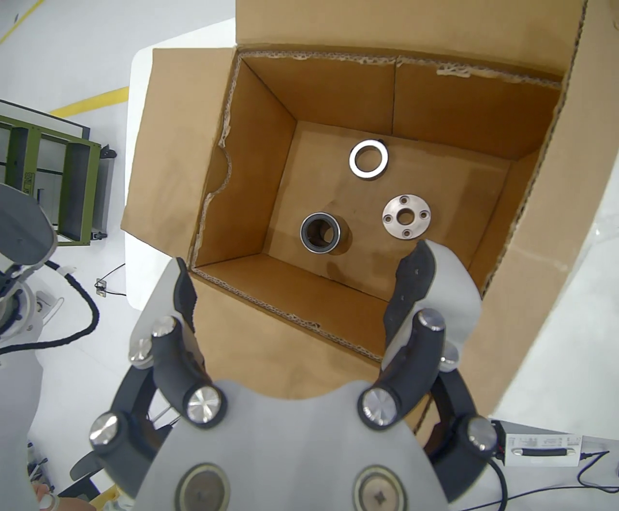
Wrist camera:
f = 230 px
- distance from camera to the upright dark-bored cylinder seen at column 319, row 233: 31.3 cm.
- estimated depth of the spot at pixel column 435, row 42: 14.2 cm.
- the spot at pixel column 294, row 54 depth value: 18.3 cm.
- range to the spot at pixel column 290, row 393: 21.6 cm.
